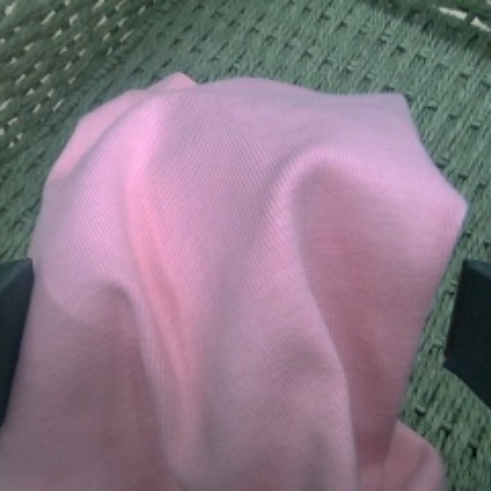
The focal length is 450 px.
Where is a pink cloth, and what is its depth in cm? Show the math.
Location: (244, 236)
Opposite edges: (37, 279), (429, 309)
Size in pixels = √((429 − 37)² + (309 − 279)²) = 393 px
True size ≈ 6.9 cm
Depth = focal length × true size / size in pixels = 450 × 6.9 / 393 = 7.9 cm
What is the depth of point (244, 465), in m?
0.070
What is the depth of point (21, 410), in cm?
7.6
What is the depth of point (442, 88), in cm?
21.5
